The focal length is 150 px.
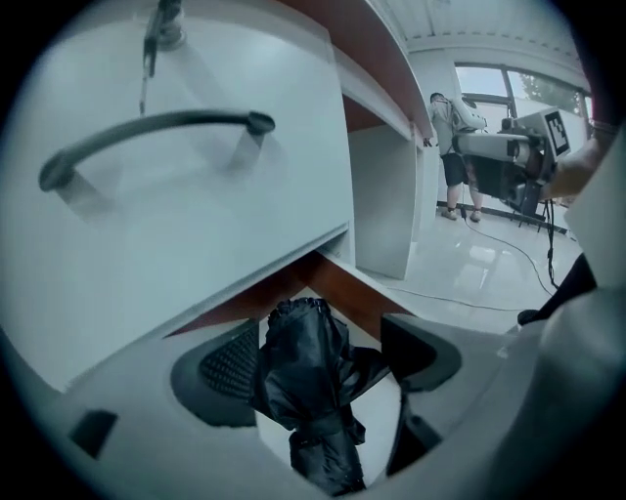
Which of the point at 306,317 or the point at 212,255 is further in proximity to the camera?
the point at 306,317

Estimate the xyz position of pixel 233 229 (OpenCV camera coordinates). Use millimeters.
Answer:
(-45, -11, 75)

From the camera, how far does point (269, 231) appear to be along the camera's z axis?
0.307 feet

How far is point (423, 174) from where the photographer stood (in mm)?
669

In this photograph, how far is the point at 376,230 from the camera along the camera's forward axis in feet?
2.240

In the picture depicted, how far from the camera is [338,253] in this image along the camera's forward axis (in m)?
0.209

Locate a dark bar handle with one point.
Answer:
(145,126)

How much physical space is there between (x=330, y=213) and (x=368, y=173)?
59.4 cm

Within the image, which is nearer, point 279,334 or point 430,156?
point 279,334

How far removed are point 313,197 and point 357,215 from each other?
65.0cm

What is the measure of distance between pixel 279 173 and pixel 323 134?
0.062 m

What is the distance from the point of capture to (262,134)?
0.227ft

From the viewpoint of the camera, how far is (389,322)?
6.9cm

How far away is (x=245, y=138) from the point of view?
64mm

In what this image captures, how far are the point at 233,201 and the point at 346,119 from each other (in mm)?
580

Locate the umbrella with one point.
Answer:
(307, 376)

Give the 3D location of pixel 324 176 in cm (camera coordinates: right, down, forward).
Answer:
(0.8, -6.4, 12.2)

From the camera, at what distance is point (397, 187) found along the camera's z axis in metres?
0.541

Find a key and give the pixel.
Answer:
[154, 35]

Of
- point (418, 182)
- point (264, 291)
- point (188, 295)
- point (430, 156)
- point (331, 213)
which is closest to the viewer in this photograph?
point (188, 295)
